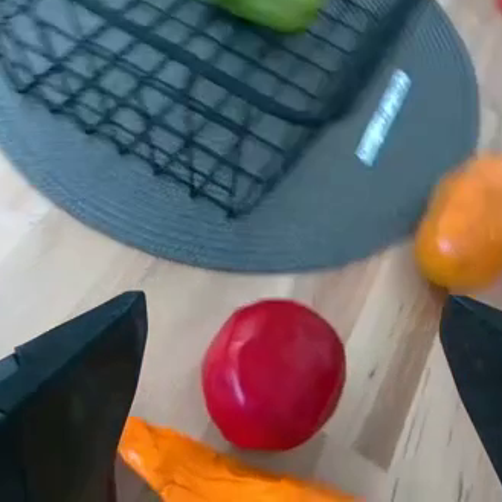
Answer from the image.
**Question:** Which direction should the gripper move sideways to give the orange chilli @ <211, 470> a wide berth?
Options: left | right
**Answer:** right

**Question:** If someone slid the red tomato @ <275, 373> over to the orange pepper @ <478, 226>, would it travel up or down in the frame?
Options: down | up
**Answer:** up

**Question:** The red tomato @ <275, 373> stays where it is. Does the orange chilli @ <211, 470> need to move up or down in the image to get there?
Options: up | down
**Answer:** up

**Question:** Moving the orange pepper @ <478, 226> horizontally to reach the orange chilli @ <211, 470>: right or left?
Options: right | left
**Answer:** left

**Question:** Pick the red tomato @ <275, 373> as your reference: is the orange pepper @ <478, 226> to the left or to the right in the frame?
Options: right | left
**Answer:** right

